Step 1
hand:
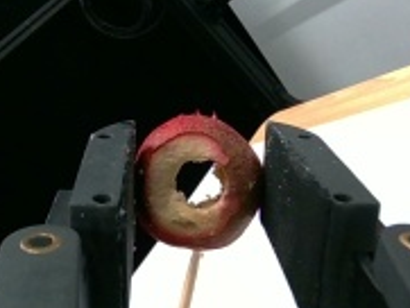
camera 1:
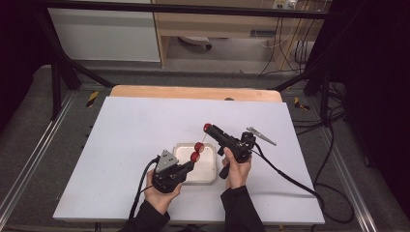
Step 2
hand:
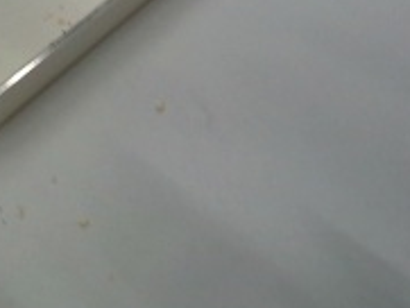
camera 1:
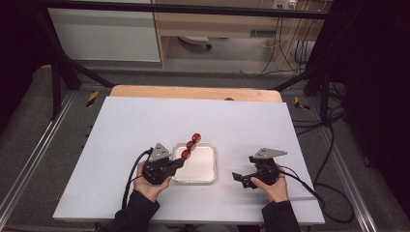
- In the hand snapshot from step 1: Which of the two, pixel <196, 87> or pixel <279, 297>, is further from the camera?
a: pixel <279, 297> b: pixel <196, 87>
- b
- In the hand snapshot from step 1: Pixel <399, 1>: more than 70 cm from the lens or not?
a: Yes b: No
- a
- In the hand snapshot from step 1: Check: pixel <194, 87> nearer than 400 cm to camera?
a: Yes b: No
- a
